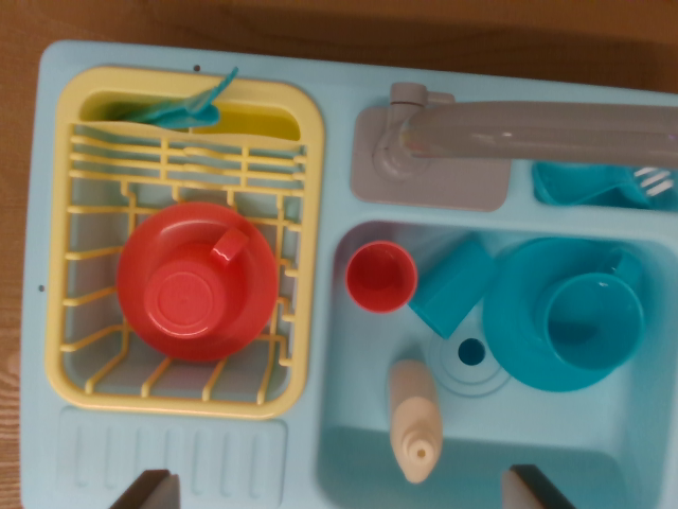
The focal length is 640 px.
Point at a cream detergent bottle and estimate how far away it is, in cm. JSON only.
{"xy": [414, 419], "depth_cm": 34.3}
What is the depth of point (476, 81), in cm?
35.4
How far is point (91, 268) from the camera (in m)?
0.38
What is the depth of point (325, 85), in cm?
35.1
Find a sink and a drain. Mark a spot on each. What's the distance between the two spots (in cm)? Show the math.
Sink: pixel (350, 445), depth ≈ 42.5 cm
Drain: pixel (470, 352), depth ≈ 43.3 cm
Gap across the image ≈ 10.1 cm
Depth gap = 43.3 − 42.5 = 0.8 cm
Straight-line distance = √(gap across the image² + depth gap²) = √(10.1² + 0.8²) = 10.1 cm
